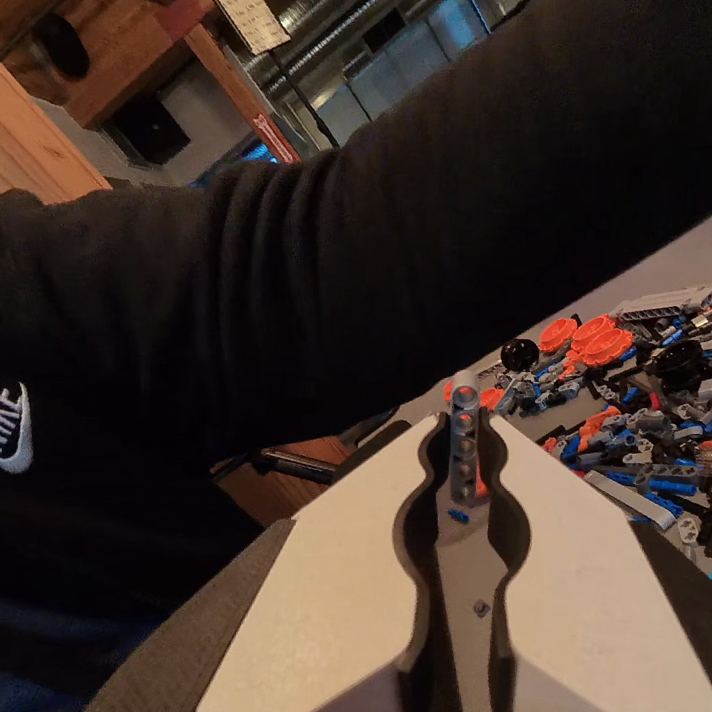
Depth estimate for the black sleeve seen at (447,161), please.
About 223 millimeters.
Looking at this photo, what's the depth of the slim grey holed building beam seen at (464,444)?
About 137 millimeters.
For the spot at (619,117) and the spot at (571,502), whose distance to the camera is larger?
The spot at (619,117).
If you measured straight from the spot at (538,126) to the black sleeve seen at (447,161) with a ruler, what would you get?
About 37 millimeters.
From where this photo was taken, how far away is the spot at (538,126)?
About 200 millimeters.
